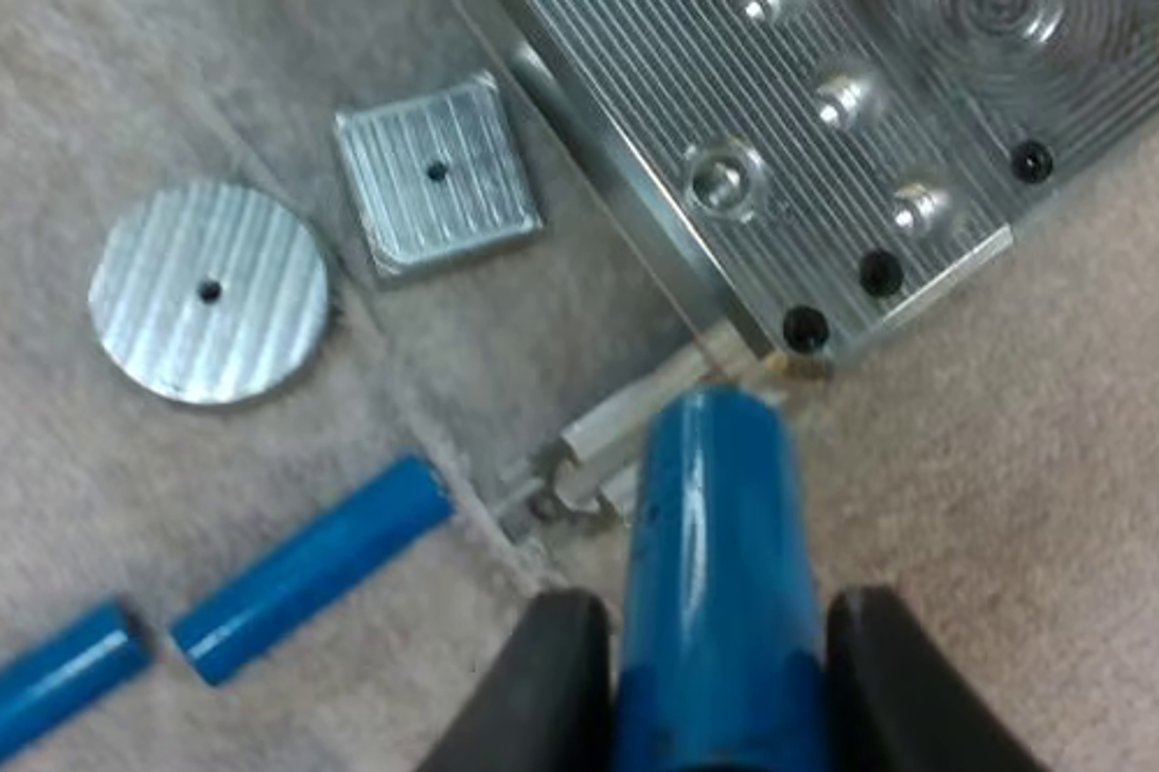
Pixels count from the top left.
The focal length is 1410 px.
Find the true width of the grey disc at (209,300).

4.9 centimetres

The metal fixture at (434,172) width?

3.8 centimetres

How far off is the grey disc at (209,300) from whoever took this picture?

30.9 centimetres

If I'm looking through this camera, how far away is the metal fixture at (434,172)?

32.3 centimetres

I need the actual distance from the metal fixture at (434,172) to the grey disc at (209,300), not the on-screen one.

5.7 centimetres

